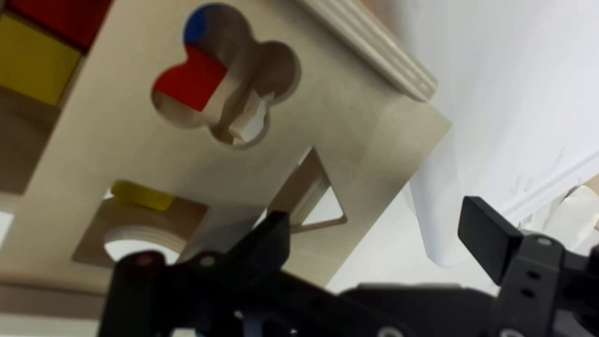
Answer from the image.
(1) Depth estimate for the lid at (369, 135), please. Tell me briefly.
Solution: Depth: 13.8 centimeters.
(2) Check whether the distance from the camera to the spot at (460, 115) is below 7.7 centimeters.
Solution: no
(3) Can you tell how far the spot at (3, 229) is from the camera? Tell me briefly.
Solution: Maybe 21.5 centimeters.
